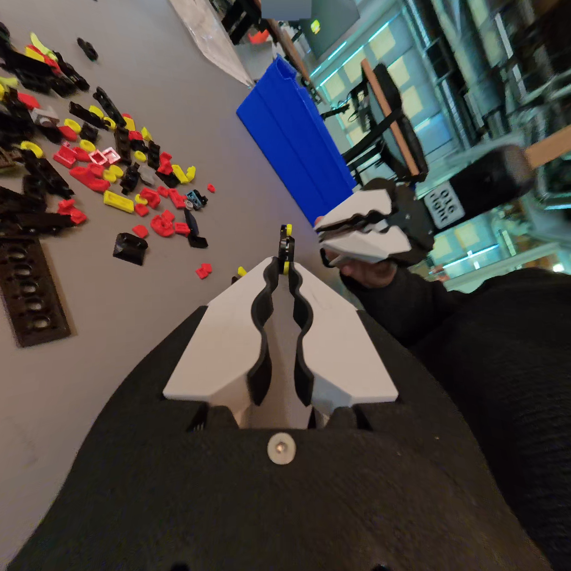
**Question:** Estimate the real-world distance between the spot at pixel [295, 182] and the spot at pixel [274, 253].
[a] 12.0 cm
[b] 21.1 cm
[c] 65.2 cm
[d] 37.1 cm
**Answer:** b

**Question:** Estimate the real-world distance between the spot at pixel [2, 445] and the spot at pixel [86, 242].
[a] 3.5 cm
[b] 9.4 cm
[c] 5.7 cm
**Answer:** b

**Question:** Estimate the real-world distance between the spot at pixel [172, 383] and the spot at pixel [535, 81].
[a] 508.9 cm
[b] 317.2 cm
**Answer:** a

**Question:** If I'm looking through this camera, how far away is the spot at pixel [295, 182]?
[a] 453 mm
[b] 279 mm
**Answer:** a

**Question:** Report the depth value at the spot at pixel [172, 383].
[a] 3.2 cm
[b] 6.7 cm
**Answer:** b

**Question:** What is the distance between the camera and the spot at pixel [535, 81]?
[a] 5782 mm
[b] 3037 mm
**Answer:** b

